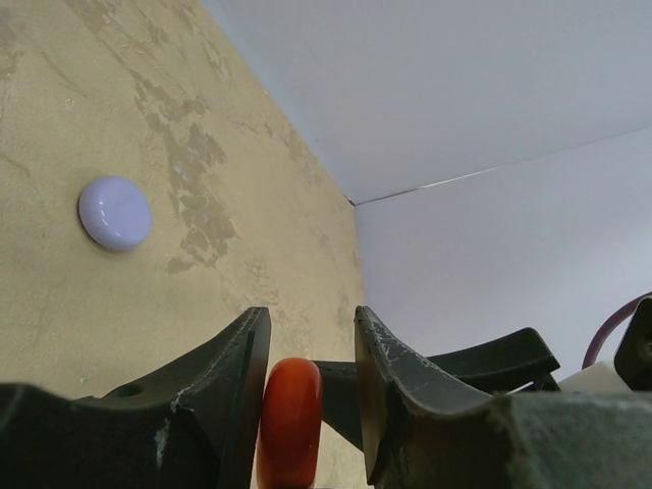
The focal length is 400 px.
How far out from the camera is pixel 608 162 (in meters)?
0.807

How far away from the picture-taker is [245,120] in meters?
0.501

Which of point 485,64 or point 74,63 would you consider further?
point 485,64

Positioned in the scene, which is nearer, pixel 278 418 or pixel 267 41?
pixel 278 418

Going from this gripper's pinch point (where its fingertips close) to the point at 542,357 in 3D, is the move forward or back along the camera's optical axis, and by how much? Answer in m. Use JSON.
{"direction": "forward", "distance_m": 0.022}

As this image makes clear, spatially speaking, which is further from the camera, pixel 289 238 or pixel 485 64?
pixel 485 64

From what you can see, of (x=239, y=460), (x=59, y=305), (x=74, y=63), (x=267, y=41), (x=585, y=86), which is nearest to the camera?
(x=239, y=460)

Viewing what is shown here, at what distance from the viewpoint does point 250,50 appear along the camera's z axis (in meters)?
0.548

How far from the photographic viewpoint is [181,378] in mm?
81

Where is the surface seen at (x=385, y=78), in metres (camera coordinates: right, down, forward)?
(0.087, -0.270, 0.631)

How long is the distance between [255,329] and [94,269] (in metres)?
0.186

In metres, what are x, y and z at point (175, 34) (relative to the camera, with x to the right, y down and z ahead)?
(-0.157, -0.216, 0.396)

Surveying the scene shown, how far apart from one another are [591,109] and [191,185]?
29.68 inches

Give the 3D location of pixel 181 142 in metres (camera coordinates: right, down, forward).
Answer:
(-0.139, -0.098, 0.366)

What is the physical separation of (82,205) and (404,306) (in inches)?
27.50

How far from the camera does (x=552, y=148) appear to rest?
2.761ft

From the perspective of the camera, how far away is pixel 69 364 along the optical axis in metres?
0.221

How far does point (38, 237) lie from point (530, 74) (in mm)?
713

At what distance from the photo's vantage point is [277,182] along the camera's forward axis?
1.827ft

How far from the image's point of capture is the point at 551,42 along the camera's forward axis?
23.38 inches

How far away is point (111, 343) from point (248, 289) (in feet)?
0.585

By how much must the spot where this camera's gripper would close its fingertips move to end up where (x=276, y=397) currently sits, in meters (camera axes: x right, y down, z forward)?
(-0.009, 0.023, -0.022)

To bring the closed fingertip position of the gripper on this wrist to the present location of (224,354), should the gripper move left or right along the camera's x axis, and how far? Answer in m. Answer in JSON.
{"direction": "left", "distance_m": 0.018}

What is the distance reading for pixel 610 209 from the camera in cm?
77.3

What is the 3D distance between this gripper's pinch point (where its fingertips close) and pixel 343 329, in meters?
0.547

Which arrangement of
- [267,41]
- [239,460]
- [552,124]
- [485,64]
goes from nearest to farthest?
[239,460], [267,41], [485,64], [552,124]

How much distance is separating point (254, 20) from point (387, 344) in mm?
536
